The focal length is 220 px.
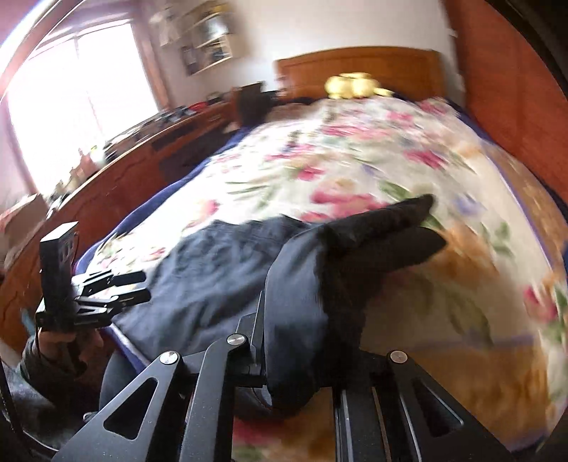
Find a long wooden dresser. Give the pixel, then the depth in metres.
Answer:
(131, 171), 1.086 metres

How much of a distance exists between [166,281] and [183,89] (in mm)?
2276

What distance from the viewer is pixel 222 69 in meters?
1.54

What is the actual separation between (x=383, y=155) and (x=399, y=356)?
2.112 feet

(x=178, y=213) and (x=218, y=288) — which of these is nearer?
(x=218, y=288)

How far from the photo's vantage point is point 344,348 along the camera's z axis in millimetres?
74

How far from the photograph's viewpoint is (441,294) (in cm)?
22.3

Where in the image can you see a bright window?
(78, 92)

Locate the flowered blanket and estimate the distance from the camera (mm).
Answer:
(373, 160), 564 mm

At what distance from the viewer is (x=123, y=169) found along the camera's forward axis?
1028 millimetres

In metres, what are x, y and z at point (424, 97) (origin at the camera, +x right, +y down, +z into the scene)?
(1.087, -1.096, 1.156)

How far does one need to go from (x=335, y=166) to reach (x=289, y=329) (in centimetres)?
57.1

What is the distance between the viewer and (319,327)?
0.07m

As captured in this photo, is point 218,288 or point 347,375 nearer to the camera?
point 347,375

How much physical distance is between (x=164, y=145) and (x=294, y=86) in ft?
3.64

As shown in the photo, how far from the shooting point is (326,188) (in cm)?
49.4

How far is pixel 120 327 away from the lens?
24.6 cm

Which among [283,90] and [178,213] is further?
[283,90]

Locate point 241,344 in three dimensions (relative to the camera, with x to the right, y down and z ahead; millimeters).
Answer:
(-16, 40, 79)

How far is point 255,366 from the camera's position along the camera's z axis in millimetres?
72
